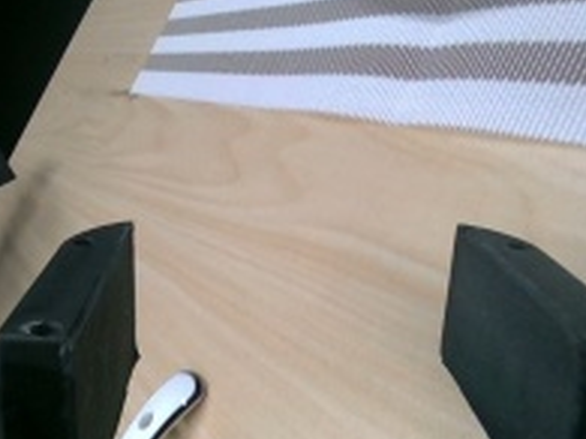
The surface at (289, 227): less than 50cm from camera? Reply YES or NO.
YES
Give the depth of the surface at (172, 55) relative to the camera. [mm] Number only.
350
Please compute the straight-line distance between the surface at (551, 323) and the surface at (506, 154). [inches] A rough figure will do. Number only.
4
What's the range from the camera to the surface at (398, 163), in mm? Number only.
191
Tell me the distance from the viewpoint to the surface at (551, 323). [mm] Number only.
76
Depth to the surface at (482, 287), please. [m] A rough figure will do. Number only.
0.09
